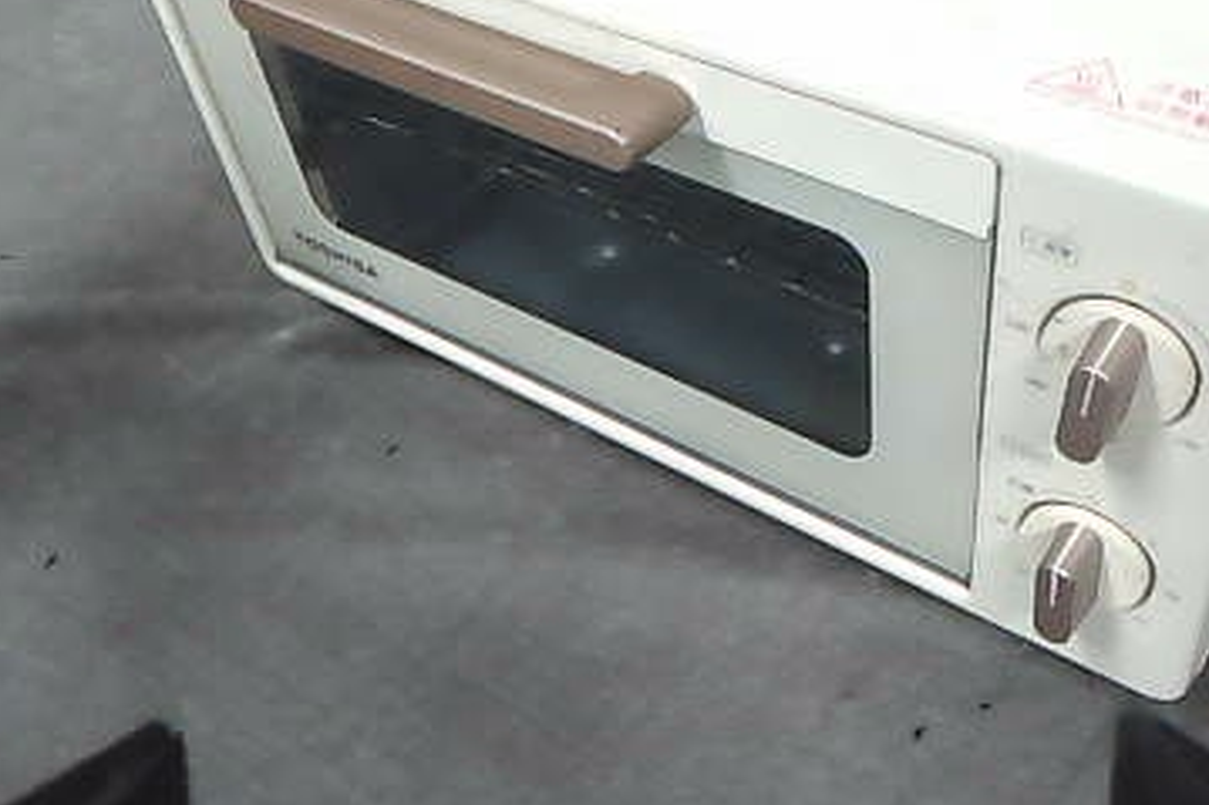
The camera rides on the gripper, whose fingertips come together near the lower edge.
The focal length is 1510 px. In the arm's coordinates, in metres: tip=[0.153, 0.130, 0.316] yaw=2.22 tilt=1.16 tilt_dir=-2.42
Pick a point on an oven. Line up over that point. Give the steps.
Oven: pixel (894, 72)
Where the gripper would land: below the image
Error right in the image ≈ 0.040 m
Error up in the image ≈ 0.226 m
Image right, in the arm's axes = (cos(yaw), sin(yaw)) = (cos(2.22), sin(2.22)) = (-0.605, 0.797)
Image up, in the arm's axes = (-sin(yaw), cos(yaw)) = (-0.797, -0.605)
Move = error right * image right + error up * image up = 0.040 * (-0.605, 0.797) + 0.226 * (-0.797, -0.605) = (-0.204, -0.105) m
Target = tip + move = (0.153, 0.130) + (-0.204, -0.105) = (-0.051, 0.025) m
Distance to move = sqrt((-0.204)^2 + (-0.105)^2) = 0.229 m
Lined up to begin with (within 0.02 m)? 0.229 >= 0.02, so no
